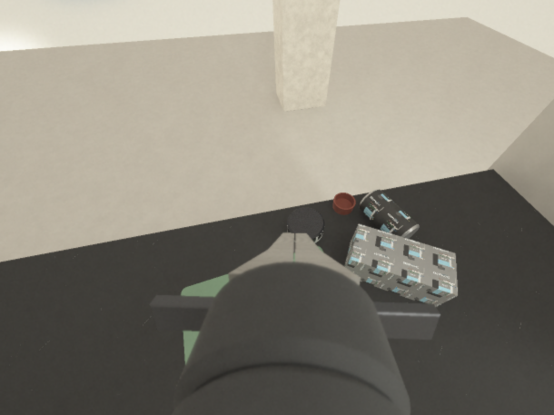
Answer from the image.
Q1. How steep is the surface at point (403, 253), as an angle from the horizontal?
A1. approx. 0 degrees

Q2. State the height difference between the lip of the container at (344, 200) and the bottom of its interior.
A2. approx. 19 millimeters

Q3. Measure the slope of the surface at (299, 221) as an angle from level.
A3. approx. 0 degrees

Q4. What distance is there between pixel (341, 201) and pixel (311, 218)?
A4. approx. 113 millimeters

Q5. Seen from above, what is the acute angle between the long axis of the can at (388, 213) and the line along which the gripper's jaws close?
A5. approx. 57 degrees

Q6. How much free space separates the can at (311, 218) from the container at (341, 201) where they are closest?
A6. approx. 50 millimeters

